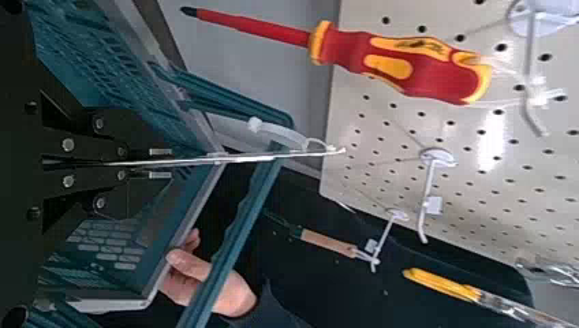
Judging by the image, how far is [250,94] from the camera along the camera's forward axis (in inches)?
18.11

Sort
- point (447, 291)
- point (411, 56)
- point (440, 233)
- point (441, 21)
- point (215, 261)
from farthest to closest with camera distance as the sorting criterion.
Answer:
point (440, 233) > point (447, 291) > point (441, 21) > point (215, 261) > point (411, 56)

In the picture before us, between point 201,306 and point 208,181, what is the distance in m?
0.215

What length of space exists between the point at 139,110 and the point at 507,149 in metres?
0.393

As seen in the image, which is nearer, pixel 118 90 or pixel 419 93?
pixel 419 93

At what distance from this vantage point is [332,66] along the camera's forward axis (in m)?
0.339

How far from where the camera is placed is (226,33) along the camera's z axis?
37.2 cm

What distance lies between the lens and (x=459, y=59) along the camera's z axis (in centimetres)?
15.5

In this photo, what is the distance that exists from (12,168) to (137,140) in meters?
0.059

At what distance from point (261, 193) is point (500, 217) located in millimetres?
344

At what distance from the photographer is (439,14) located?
0.713 ft

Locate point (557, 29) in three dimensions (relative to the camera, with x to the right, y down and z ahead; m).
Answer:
(0.174, -0.091, 0.193)

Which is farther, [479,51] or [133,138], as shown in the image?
[479,51]

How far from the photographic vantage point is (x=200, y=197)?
0.368m

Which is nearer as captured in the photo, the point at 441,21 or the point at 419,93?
the point at 419,93

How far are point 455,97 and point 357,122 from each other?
0.189 m

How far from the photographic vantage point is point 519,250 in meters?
0.427

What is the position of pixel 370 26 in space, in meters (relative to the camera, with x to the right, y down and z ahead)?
(0.067, -0.119, 0.249)

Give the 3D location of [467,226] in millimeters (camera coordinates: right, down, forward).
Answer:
(258, 86, 431)

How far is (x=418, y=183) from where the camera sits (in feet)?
1.300

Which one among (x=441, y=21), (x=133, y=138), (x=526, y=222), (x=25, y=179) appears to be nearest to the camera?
(x=25, y=179)

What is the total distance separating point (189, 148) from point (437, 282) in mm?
394

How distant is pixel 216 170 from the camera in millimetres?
382
